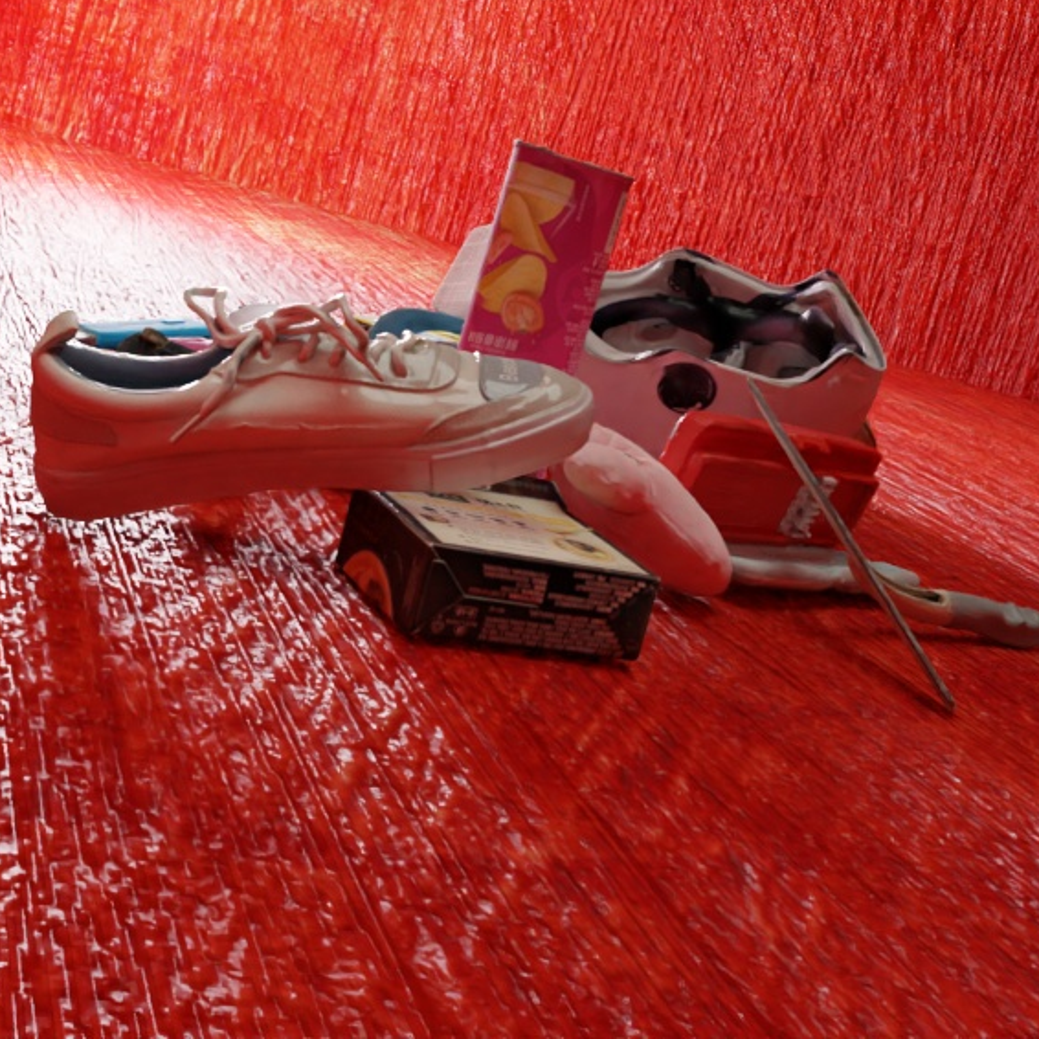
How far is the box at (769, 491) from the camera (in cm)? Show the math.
Edges: (660, 459), (880, 459)
Real size across the line of sight: about 13.4 cm
Apparent size = 880 - 660 = 220 px
Focal length: about 1680 px
Depth = focal length * real size / apparent size = 1680 * 13.4 / 220 = 102.3 cm
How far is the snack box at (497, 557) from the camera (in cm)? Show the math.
Edges: (335, 551), (658, 587)
Real size across the line of sight: about 14.8 cm
Apparent size = sqrt((658 - 335)^2 + (587 - 551)^2) = 325 px
Depth = focal length * real size / apparent size = 1680 * 14.8 / 325 = 76.5 cm
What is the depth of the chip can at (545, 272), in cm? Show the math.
Edges: (574, 159), (514, 360)
Real size across the line of sight: about 11.6 cm
Apparent size = sqrt((574 - 514)^2 + (360 - 159)^2) = 210 px
Depth = focal length * real size / apparent size = 1680 * 11.6 / 210 = 92.8 cm
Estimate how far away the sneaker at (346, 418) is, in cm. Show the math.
Edges: (30, 425), (581, 382)
Real size across the line of sight: about 24.2 cm
Apparent size = sqrt((581 - 30)^2 + (425 - 382)^2) = 553 px
Depth = focal length * real size / apparent size = 1680 * 24.2 / 553 = 73.5 cm
